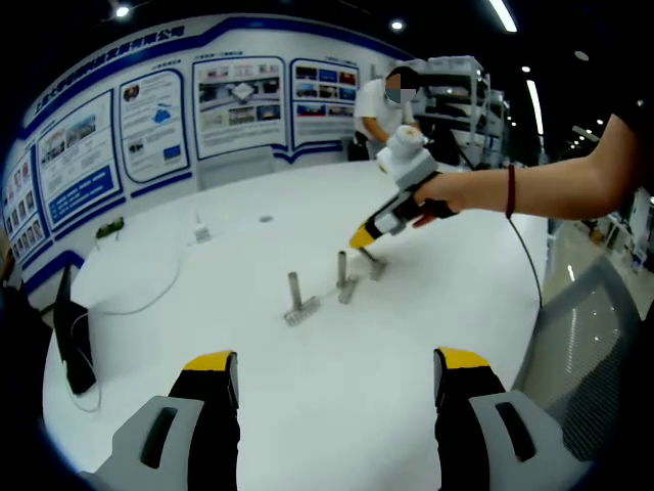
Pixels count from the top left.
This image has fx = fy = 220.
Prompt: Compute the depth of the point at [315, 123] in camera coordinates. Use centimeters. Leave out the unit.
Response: 218.9

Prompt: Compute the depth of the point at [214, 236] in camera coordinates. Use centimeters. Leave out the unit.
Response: 47.3

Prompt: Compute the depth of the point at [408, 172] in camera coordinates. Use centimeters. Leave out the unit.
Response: 25.1

